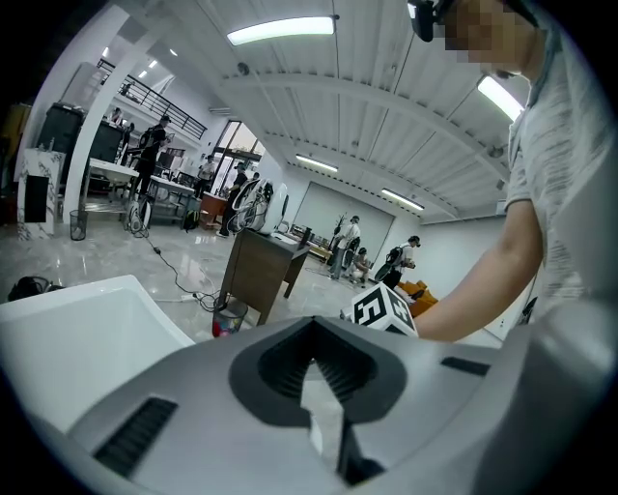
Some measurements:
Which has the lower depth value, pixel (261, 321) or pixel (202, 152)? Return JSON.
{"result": "pixel (261, 321)"}
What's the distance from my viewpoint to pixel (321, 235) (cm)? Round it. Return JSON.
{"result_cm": 505}
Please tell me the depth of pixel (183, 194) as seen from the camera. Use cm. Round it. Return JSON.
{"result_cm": 229}
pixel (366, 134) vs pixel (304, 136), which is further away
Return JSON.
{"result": "pixel (304, 136)"}
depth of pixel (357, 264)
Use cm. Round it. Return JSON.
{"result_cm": 395}
